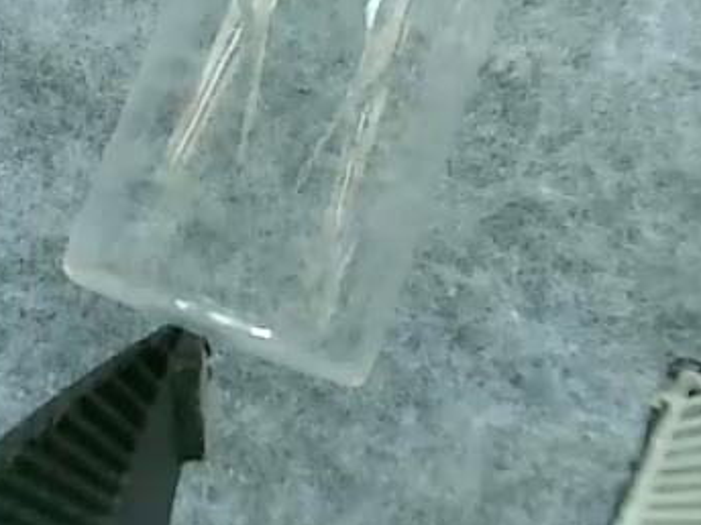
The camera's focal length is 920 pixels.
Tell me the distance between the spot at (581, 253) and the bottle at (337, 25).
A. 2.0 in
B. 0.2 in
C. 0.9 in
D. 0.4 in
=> A.
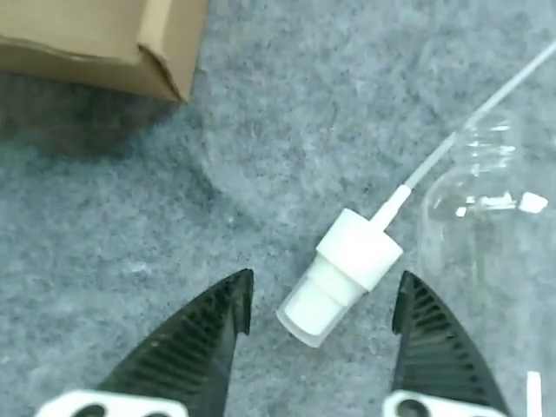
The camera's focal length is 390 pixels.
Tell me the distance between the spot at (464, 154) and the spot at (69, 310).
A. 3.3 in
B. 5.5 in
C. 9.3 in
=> B.
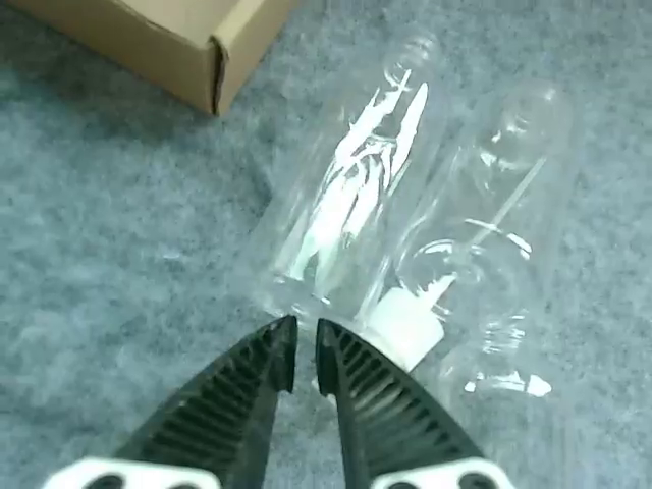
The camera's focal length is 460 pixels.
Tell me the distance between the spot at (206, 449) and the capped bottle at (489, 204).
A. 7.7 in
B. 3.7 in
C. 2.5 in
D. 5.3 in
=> D.
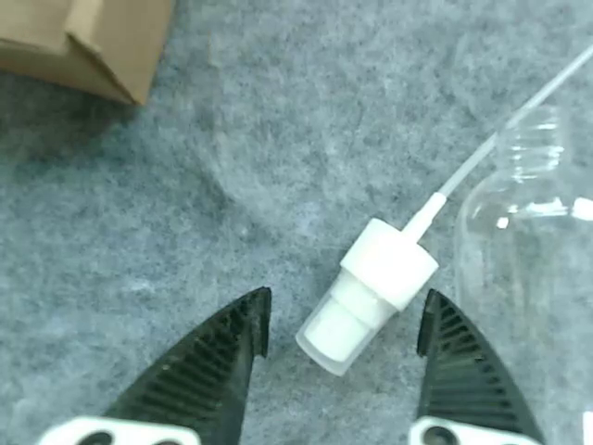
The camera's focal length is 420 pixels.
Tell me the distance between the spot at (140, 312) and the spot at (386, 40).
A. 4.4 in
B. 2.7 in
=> A.
